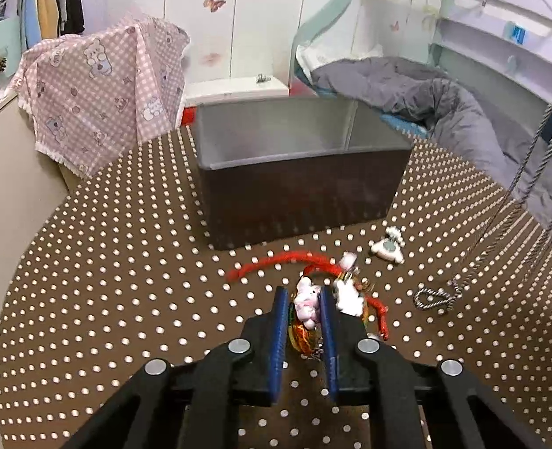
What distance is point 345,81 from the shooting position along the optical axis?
1179mm

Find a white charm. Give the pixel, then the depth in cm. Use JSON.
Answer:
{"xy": [388, 247], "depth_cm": 18.1}

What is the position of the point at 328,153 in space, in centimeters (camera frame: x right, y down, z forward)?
(3.0, -4.1, 15.0)

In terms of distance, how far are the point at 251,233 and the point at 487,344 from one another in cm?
18.1

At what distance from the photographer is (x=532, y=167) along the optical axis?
27.54 inches

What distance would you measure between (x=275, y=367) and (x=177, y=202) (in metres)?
0.176

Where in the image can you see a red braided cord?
(276, 261)

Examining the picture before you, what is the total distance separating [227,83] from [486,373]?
1.584m

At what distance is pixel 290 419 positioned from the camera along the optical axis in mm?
109

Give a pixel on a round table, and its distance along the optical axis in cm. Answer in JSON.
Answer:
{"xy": [95, 289], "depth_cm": 15.2}

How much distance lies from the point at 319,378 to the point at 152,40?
1.134 m

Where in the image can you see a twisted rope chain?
(437, 298)

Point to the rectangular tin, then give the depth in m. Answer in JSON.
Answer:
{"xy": [302, 192], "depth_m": 0.166}

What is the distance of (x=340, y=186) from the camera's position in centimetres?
17.2

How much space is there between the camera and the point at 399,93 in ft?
3.370

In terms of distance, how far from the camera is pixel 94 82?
64.4 cm

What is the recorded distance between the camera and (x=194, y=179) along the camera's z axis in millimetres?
235

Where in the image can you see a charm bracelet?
(309, 305)

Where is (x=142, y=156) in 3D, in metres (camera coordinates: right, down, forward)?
(-0.144, -0.072, 0.261)

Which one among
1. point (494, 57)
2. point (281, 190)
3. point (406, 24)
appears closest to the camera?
point (281, 190)

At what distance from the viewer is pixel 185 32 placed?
3.546ft

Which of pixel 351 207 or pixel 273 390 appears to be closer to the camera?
pixel 273 390

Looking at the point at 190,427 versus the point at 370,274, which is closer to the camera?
the point at 190,427
